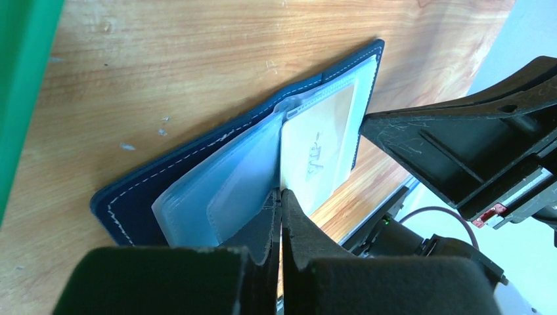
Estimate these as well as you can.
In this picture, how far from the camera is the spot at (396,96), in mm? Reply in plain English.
The spot at (396,96) appears at a camera distance of 232 millimetres.

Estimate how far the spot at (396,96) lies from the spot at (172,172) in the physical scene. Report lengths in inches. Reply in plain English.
distance from the spot at (172,172) to the spot at (396,96) is roughly 7.7 inches

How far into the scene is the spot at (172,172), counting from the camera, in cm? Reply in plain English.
In this image, the depth of the spot at (172,172) is roughly 9.6 centimetres.

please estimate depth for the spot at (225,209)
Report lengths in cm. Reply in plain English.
The distance from the camera to the spot at (225,209) is 11.9 centimetres.

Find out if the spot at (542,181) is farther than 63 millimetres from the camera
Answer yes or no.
yes

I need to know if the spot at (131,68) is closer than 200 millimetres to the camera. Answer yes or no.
yes

